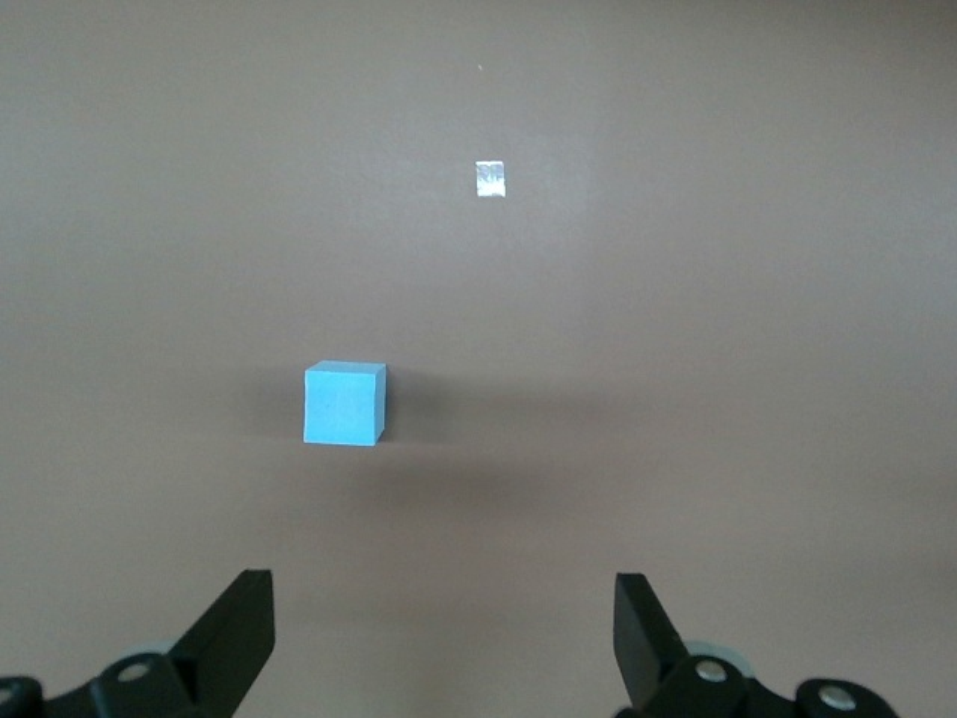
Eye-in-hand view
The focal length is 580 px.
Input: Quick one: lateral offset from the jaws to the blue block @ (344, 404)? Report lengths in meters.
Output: Left 0.104 m.
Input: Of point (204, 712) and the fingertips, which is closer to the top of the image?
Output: The fingertips.
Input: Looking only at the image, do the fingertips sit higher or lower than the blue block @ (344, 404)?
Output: Lower.
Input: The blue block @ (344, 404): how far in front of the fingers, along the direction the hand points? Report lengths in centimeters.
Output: Approximately 31.3 cm.
